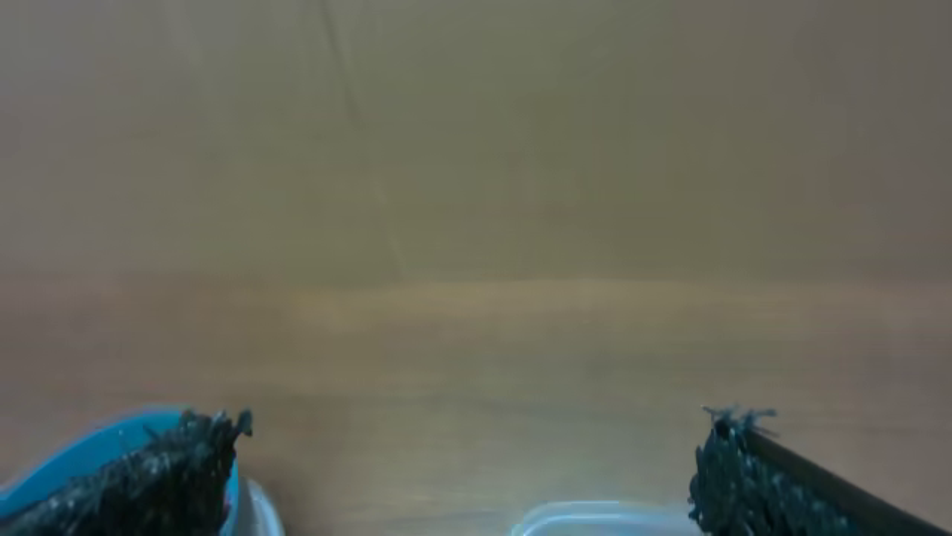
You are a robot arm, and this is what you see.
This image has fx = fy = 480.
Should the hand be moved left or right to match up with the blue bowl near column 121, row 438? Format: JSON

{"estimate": "left"}

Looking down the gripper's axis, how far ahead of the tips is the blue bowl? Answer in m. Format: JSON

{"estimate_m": 0.175}

